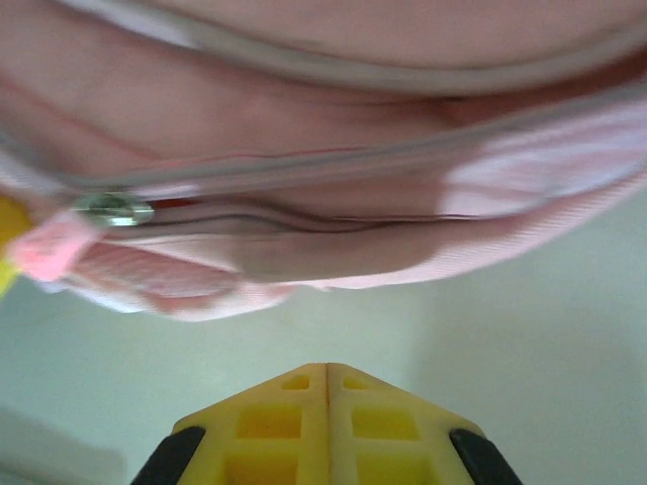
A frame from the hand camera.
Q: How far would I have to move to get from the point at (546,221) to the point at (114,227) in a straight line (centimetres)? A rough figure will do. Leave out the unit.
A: 11
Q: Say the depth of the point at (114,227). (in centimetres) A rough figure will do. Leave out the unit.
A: 10
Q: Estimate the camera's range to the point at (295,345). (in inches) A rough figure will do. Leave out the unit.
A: 6
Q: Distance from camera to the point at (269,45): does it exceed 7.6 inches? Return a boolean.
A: false
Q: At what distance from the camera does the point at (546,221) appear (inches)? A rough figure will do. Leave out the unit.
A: 4
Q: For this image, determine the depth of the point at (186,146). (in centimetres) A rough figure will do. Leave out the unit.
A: 10
